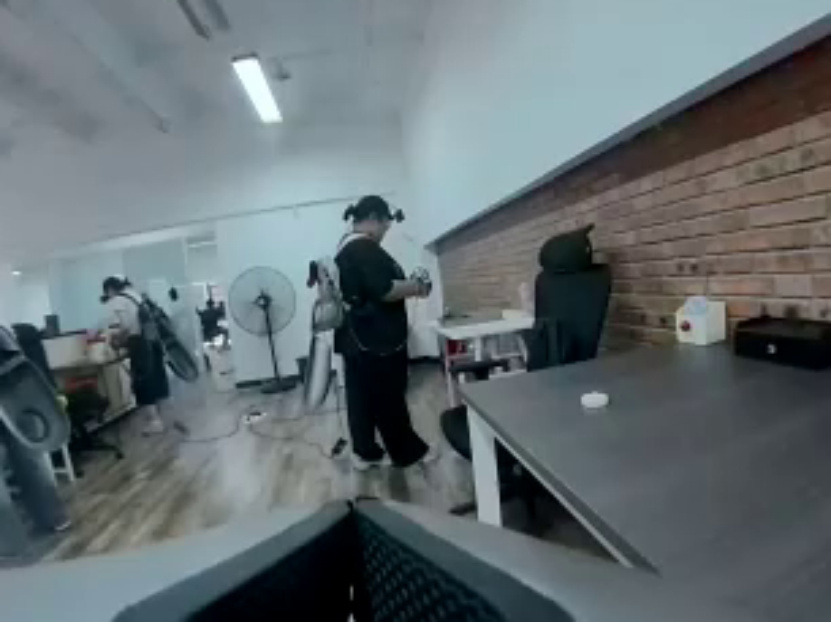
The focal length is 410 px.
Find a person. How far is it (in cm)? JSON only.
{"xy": [376, 324], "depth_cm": 210.2}
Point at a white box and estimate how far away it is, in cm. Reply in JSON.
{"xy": [699, 319], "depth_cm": 97.7}
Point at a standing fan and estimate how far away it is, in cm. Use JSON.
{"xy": [262, 302], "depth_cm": 437.1}
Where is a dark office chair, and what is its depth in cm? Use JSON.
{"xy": [574, 302], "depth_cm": 150.3}
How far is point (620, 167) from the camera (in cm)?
137.2
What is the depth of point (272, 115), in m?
3.761
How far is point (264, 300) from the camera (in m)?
4.374
